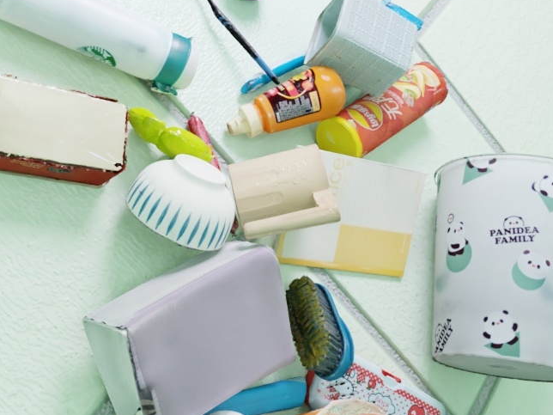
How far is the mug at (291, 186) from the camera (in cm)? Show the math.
Opposite edges: (234, 201), (329, 181)
Physical size across the line of sight ≈ 10.7 cm
Apparent size = √((329 - 234)² + (201 - 181)²) = 97 px
Focal length ≈ 790 px
Distance from the camera = focal length · physical size / apparent size = 790 · 10.7 / 97 = 87.1 cm
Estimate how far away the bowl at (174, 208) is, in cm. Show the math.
Opposite edges: (137, 175), (234, 223)
Physical size across the line of sight ≈ 11.4 cm
Apparent size = √((234 - 137)² + (223 - 175)²) = 108 px
Distance from the camera = focal length · physical size / apparent size = 790 · 11.4 / 108 = 83.4 cm
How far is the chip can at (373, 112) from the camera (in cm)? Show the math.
Opposite edges: (321, 149), (443, 75)
Physical size across the line of sight ≈ 19.4 cm
Apparent size = √((443 - 321)² + (149 - 75)²) = 143 px
Distance from the camera = focal length · physical size / apparent size = 790 · 19.4 / 143 = 107.2 cm
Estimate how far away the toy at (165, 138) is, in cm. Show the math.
Opposite edges: (128, 115), (213, 158)
Physical size across the line of sight ≈ 10.5 cm
Apparent size = √((213 - 128)² + (158 - 115)²) = 95 px
Distance from the camera = focal length · physical size / apparent size = 790 · 10.5 / 95 = 87.3 cm
